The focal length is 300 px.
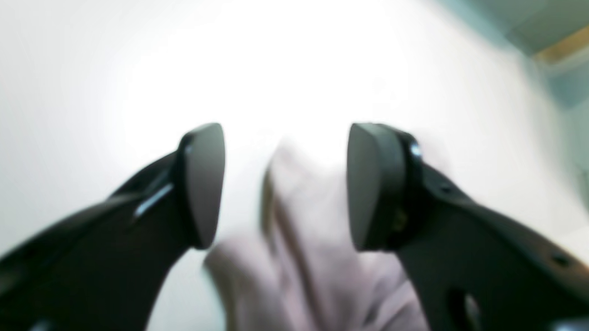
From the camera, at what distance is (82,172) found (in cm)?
17.8

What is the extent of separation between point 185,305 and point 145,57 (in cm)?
17.6

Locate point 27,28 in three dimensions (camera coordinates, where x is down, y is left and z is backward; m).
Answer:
(-0.092, 0.178, -0.194)

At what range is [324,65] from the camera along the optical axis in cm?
30.1

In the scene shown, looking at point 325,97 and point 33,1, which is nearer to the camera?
point 33,1

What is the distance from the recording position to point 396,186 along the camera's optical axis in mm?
82

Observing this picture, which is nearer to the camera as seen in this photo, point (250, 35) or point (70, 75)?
point (70, 75)

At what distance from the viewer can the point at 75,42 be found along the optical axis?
20.4 cm

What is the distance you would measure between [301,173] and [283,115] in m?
0.05

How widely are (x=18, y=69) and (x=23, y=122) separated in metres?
0.04

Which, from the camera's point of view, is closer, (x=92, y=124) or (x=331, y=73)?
(x=92, y=124)

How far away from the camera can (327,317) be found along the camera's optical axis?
0.21m

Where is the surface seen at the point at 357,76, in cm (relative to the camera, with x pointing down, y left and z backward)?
(-9.3, -6.6, -31.7)

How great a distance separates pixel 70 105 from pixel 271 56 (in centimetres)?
16.2

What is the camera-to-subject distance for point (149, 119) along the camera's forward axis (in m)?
0.21

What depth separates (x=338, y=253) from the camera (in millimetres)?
229

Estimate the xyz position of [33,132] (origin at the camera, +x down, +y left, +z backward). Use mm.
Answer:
(-19, 155, -174)

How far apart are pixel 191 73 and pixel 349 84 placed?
0.508 ft

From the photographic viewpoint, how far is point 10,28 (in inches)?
7.47

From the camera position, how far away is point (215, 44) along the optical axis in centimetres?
25.2
